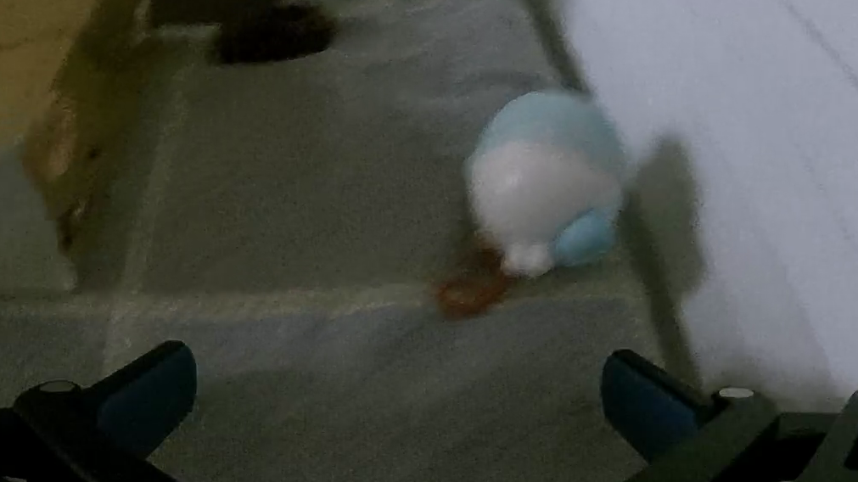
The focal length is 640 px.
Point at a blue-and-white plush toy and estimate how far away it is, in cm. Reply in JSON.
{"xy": [547, 172], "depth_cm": 16.3}
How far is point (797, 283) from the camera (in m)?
0.132
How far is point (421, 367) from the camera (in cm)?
15.9
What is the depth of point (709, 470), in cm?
6.7
